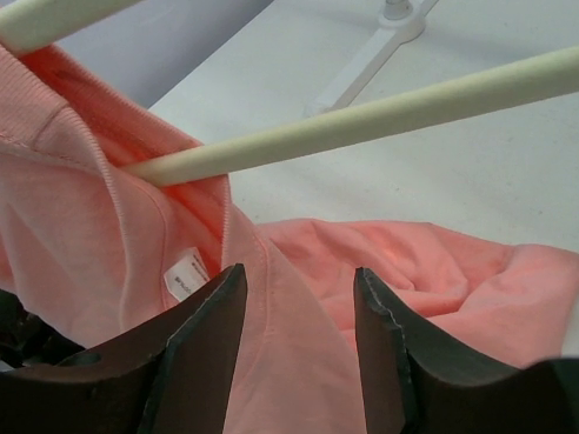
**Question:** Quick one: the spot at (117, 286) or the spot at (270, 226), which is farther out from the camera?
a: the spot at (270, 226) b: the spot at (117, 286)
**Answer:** a

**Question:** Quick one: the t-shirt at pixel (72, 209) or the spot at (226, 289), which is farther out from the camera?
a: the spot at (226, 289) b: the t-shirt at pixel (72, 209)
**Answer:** b

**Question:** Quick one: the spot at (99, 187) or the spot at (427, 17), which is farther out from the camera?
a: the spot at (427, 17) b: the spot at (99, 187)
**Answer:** a

